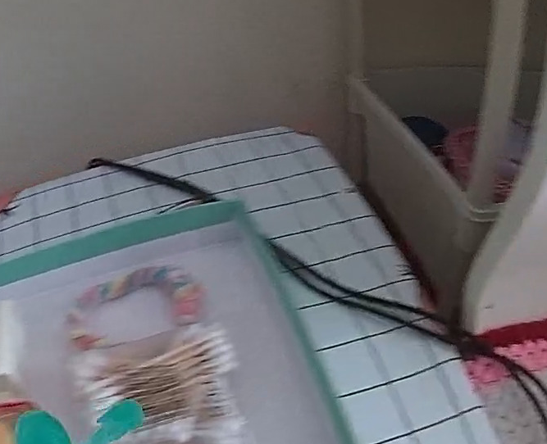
Pixel column 248, row 199 — depth? -> Somewhere near 33.7 centimeters.
does the teal tray at column 312, row 372 exceed 10 centimeters in distance from the camera -> yes
How far off is pixel column 257, row 167 from whoever took this picture? -> 36.4 centimeters, roughly.
How far is pixel column 416, row 396 from where the picture was taken? -> Estimated at 22.7 centimeters.
What's the depth to pixel column 74, row 93? -> Approximately 40.3 centimeters.
